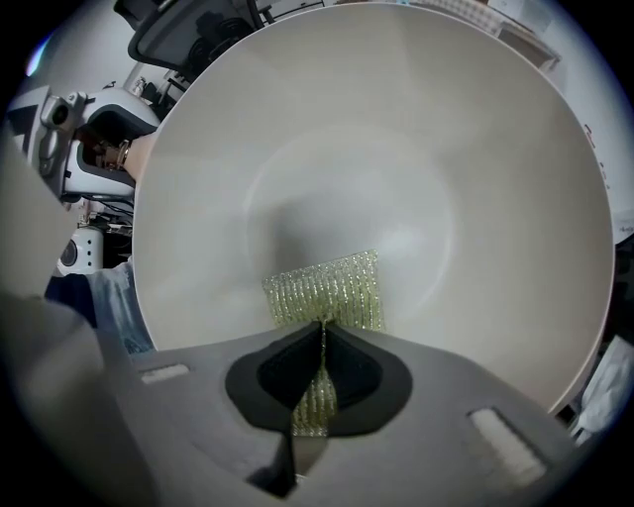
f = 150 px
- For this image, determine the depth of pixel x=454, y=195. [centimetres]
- I'd estimate 9.2 centimetres.
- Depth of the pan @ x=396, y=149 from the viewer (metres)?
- It's roughly 0.099 metres from the lens.
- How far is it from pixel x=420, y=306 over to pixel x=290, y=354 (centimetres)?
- It's about 10.8 centimetres.
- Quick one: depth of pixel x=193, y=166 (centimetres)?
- It's about 11.2 centimetres away.
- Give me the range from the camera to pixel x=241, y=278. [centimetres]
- Roughly 13.9 centimetres.
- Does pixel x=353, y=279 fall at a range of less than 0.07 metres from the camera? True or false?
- false
